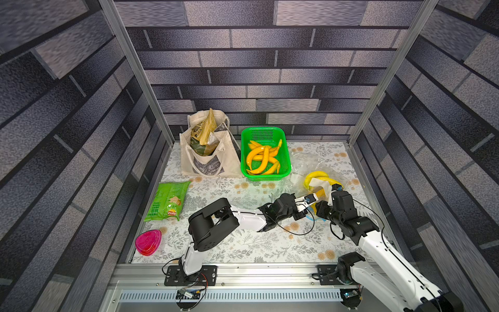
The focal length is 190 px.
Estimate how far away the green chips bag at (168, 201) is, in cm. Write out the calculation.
Edge pixels: (153, 197), (182, 205)
Actual span ≈ 14.5 cm
Span in pixels = sqrt((182 - 153)^2 + (205 - 197)^2) = 30 px
Depth = focal length * actual span / span in pixels = 190 * 14.5 / 30 = 91.8 cm
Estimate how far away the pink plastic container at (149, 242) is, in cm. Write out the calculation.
Edge pixels: (149, 229), (149, 255)
Actual span ≈ 9.9 cm
Span in pixels = 255 - 229 = 26 px
Depth = focal length * actual span / span in pixels = 190 * 9.9 / 26 = 72.3 cm
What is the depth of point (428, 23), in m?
0.730
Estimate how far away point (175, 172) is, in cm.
108.5
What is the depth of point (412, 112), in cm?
79.6
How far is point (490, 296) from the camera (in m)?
0.542
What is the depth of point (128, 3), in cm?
71.7
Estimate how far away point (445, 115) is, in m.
0.655
